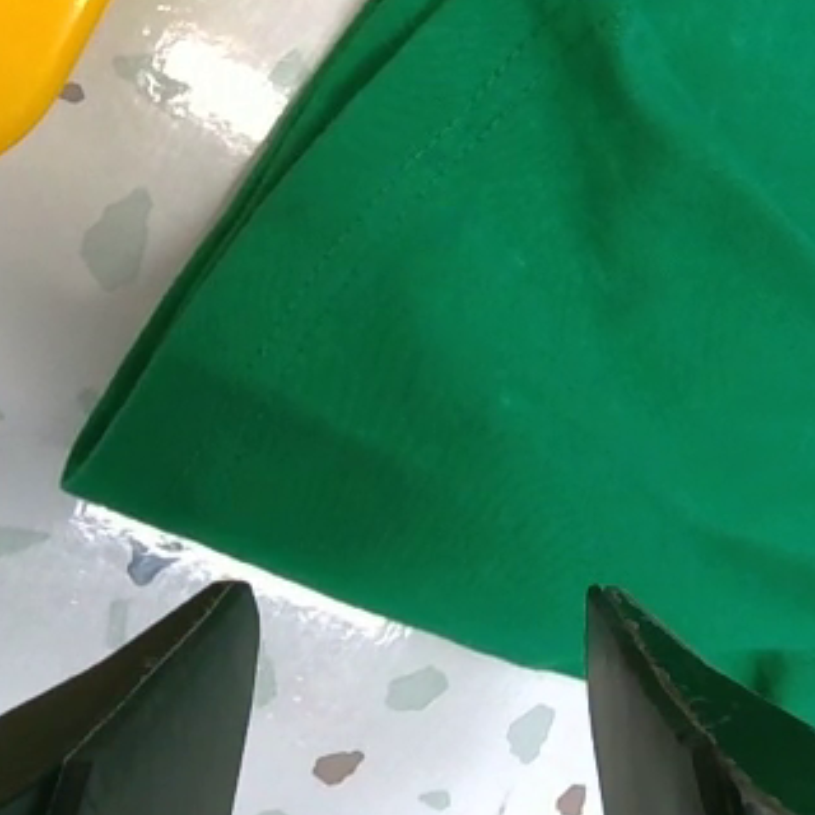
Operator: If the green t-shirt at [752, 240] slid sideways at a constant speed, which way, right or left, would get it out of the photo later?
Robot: Left.
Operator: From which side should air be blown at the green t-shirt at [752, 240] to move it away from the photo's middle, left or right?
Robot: Left.
